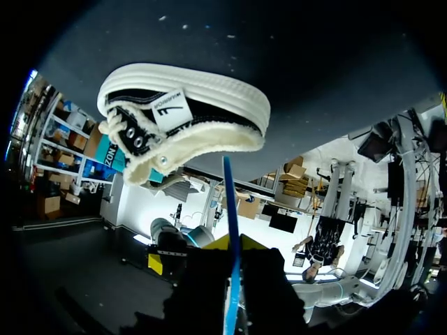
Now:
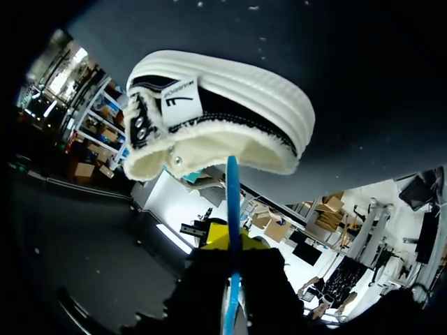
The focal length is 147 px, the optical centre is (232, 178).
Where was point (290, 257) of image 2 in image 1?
[269, 230]
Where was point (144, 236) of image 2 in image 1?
[126, 252]
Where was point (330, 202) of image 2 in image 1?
[292, 170]
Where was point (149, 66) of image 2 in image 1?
[128, 80]
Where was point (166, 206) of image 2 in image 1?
[137, 216]
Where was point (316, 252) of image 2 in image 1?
[291, 220]
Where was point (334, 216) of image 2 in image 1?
[299, 183]
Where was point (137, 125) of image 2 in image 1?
[130, 136]
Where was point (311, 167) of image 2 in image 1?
[271, 142]
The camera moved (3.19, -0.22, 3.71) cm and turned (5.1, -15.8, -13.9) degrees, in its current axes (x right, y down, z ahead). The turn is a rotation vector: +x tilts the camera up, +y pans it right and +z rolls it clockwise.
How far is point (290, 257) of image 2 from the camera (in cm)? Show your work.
Same point in image 1: (269, 230)
Lens distortion: too large to triangulate
Depth by eye ≈ 279.3 cm
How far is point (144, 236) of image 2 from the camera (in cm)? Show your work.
Same point in image 1: (126, 252)
Lens distortion: too large to triangulate
Depth by eye ≈ 335.3 cm
